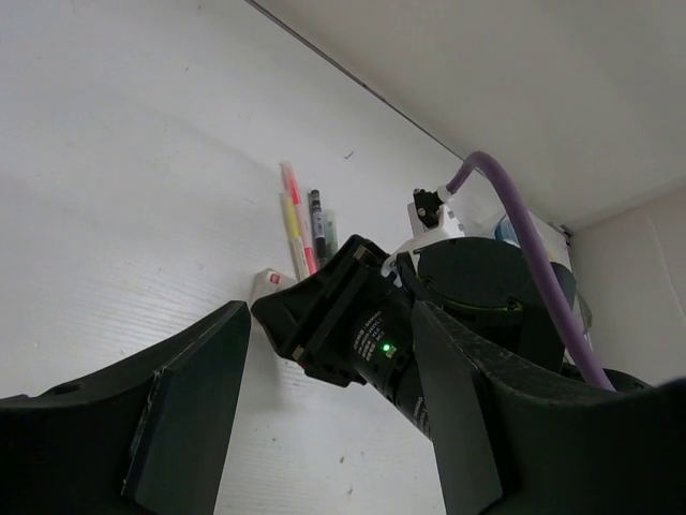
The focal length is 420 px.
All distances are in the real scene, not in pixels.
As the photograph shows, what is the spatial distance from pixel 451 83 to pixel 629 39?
223 millimetres

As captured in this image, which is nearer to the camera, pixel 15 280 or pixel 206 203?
pixel 15 280

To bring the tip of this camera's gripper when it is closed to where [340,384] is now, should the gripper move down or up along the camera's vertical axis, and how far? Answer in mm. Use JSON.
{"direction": "down", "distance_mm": 72}

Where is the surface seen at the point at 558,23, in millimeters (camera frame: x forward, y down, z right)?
(517, -299, 265)

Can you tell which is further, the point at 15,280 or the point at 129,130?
the point at 129,130

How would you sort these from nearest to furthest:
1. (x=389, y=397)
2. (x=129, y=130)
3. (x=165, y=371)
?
(x=165, y=371) → (x=389, y=397) → (x=129, y=130)

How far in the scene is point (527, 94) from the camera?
0.61 m

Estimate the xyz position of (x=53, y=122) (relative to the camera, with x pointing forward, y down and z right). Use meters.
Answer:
(0.313, -0.106, -0.221)

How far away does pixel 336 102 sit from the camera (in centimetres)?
54.5

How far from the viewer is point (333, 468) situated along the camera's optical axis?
361 millimetres

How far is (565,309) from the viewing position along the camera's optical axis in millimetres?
157

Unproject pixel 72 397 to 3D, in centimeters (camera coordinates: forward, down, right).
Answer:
(6.7, 2.1, -4.4)

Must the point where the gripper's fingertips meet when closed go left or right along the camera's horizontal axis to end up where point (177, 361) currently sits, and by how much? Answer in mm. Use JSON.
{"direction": "left", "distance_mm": 31}

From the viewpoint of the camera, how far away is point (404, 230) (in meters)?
0.54

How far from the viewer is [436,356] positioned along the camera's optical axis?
0.11 meters

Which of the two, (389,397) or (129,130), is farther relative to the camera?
(129,130)

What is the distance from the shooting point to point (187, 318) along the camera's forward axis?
0.33 metres

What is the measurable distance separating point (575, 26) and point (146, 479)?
2.107 feet

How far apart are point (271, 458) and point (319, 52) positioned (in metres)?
0.50

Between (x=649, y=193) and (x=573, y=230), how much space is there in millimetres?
167

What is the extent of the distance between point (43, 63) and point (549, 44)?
563 mm

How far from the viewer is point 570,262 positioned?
36.28 inches

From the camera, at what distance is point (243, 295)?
365 millimetres

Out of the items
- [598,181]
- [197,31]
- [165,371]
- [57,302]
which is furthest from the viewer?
[598,181]

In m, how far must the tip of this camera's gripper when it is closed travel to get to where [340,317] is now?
0.12

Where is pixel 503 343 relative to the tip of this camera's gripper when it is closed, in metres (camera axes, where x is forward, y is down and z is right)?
(0.035, 0.019, 0.075)
